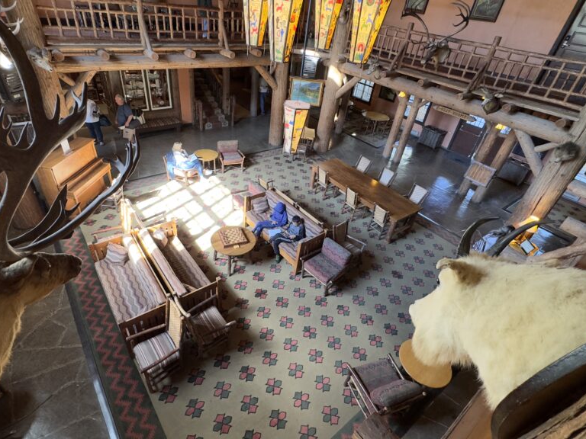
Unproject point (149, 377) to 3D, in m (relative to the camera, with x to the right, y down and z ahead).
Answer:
(-2.01, 2.20, 4.33)

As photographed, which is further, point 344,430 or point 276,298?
point 276,298

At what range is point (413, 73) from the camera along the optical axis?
8326mm

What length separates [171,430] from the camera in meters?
4.15

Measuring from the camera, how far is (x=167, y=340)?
470cm

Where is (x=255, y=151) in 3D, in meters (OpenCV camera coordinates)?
(-1.32, -2.37, 11.00)

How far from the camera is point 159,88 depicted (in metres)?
11.3

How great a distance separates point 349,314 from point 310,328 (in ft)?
2.75

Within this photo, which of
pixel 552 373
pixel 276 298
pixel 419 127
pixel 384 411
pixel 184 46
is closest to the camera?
pixel 552 373

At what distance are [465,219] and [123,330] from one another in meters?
8.68

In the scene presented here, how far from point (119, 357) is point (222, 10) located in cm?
774

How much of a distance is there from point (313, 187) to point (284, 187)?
88 cm

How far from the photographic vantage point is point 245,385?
4768mm

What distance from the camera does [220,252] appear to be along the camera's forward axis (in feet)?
21.0

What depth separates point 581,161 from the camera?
593 centimetres

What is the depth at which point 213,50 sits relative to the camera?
28.0ft

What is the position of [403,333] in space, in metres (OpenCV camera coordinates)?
(1.96, 2.06, 5.86)

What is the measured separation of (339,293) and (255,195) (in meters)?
2.91

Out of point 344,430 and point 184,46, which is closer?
point 344,430

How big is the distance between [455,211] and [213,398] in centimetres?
801

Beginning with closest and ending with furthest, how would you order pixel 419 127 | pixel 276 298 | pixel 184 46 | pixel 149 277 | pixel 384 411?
1. pixel 384 411
2. pixel 149 277
3. pixel 276 298
4. pixel 184 46
5. pixel 419 127

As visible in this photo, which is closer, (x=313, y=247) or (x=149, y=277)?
(x=149, y=277)

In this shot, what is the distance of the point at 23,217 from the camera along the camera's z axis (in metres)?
6.55
